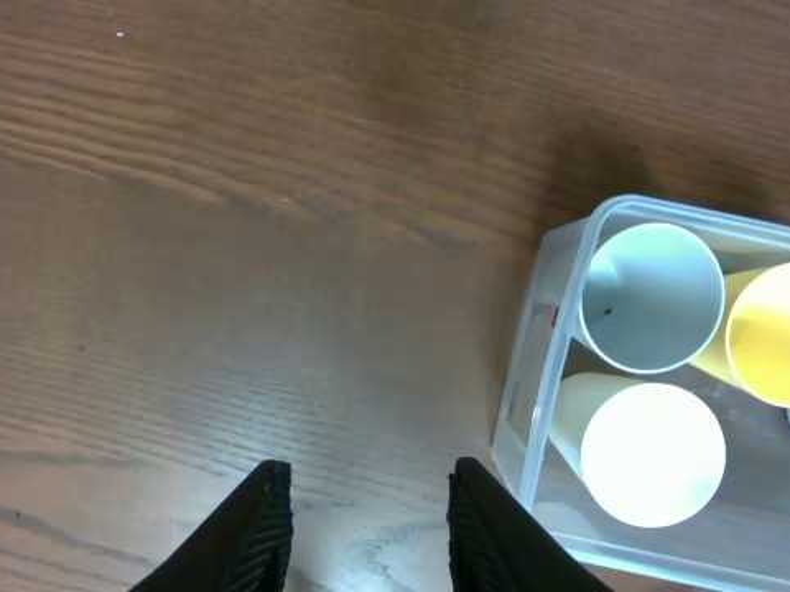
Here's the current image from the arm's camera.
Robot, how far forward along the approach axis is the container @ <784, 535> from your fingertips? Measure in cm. Close to 19.3 centimeters.
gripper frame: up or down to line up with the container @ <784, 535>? Shift down.
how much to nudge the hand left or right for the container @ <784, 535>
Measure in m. 0.304 meters right, more or less.
